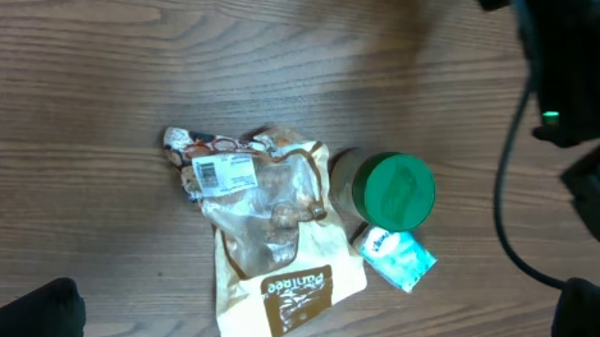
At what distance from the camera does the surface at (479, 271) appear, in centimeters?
47.4
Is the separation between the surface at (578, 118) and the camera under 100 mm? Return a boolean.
False
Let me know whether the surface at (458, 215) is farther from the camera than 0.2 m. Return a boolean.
True
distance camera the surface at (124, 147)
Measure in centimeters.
36.4
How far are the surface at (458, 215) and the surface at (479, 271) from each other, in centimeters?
7.3
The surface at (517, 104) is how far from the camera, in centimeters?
46.3
